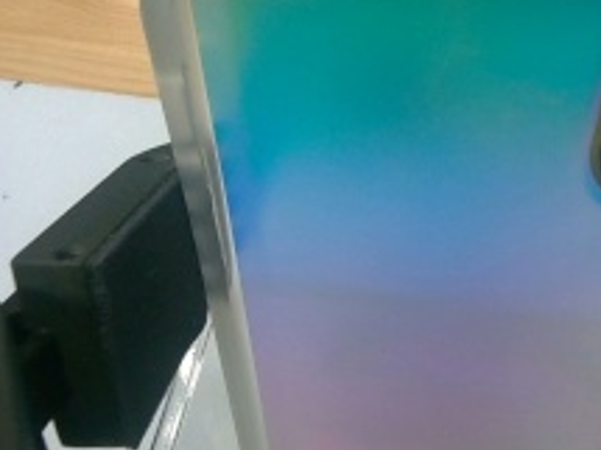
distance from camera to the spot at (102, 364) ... 3.0 inches
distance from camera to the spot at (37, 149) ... 9.9 inches
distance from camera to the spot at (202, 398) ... 7.4 inches
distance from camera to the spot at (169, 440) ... 7.3 inches
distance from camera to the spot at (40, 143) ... 9.9 inches
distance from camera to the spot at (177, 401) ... 7.5 inches
